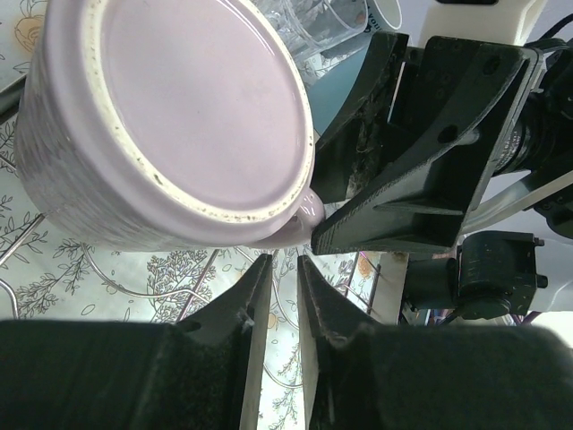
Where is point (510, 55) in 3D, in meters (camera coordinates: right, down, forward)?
(0.091, -0.068, 0.141)

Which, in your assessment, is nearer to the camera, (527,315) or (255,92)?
(255,92)

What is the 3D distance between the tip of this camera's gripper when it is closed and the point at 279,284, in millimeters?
161

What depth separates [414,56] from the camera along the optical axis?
19.8cm

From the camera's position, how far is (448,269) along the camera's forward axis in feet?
1.335

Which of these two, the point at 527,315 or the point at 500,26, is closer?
the point at 500,26

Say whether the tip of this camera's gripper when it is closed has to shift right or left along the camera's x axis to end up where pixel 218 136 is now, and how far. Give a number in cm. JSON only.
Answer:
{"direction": "left", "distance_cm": 2.0}

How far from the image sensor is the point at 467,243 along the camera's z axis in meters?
0.391

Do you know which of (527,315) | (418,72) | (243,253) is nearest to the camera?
(418,72)

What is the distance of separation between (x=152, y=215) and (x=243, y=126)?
1.90 inches

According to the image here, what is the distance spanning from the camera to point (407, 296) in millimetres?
435

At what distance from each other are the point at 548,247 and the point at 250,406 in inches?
15.08

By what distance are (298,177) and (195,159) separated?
0.142ft

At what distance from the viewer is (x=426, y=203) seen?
0.577 feet

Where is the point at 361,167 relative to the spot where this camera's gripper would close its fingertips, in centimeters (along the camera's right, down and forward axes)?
(4.9, -5.2, 6.9)

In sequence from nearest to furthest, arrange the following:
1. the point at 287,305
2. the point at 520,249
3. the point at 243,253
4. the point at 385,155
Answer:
the point at 385,155
the point at 243,253
the point at 287,305
the point at 520,249

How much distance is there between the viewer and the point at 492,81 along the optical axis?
0.476 ft

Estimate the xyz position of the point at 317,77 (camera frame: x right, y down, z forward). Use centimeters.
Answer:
(3.3, -16.9, 40.9)

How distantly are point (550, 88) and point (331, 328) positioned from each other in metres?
0.219

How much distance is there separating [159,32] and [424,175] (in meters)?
0.130

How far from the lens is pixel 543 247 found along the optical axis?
13.83 inches

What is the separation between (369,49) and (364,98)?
3.4 cm

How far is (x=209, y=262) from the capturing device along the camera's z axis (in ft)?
0.847

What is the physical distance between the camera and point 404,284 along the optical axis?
43.6 cm

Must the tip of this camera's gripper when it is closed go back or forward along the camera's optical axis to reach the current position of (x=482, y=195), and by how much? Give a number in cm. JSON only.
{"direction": "forward", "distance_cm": 2.8}

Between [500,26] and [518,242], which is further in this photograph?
[518,242]

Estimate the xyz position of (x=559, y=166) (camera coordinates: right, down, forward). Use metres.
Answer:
(0.179, -0.036, 0.228)
